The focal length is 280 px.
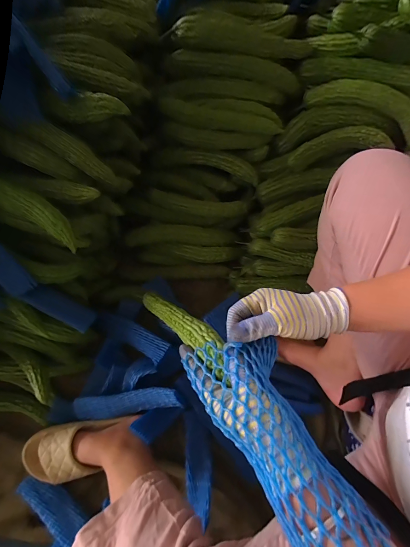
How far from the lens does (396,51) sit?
0.488 m

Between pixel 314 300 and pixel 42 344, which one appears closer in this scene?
pixel 314 300

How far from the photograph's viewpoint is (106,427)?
1.763ft

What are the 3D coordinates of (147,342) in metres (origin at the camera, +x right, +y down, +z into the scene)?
(-0.122, 0.146, 0.590)

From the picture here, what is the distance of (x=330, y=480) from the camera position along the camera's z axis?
243 millimetres

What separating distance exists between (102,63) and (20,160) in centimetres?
24.1

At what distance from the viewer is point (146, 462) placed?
1.599 ft

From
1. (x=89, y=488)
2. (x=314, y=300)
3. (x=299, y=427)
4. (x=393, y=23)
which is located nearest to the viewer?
(x=299, y=427)

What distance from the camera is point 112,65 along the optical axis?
529mm

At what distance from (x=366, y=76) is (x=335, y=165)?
6.38 inches

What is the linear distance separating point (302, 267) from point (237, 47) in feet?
1.460

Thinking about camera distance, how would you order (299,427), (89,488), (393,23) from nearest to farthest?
(299,427), (393,23), (89,488)

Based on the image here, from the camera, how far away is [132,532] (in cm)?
31.4

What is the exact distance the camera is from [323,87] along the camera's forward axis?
55.2 centimetres

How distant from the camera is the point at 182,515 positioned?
34.5 centimetres

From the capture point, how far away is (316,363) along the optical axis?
21.12 inches

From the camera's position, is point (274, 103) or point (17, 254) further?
point (274, 103)

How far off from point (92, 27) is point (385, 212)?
0.608 meters

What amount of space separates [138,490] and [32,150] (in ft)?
1.822

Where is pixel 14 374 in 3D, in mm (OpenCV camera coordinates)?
(-405, 213, 586)

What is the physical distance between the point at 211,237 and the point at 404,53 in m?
0.488

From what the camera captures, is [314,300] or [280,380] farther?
[280,380]

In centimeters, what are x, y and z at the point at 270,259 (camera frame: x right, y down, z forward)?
(14.4, -3.0, 61.2)
